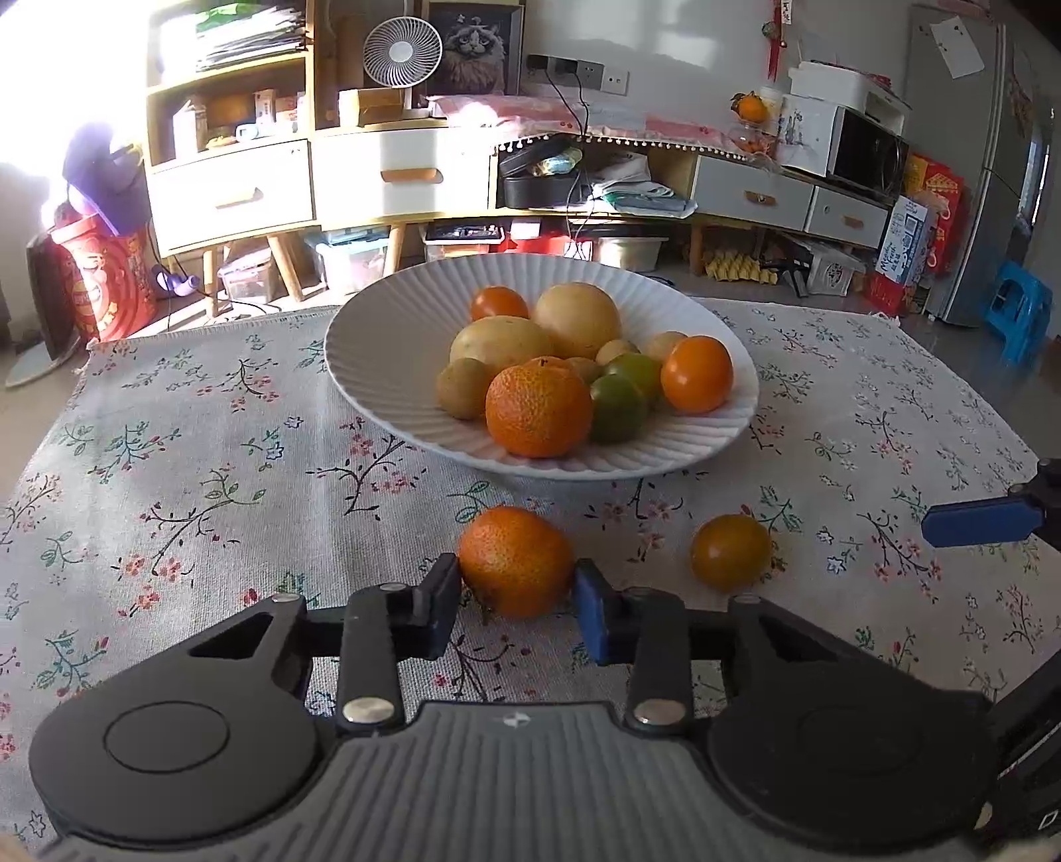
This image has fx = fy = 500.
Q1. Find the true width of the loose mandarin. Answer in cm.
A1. 3.6 cm

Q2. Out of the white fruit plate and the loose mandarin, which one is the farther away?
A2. the white fruit plate

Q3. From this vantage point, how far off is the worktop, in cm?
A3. 19.6 cm

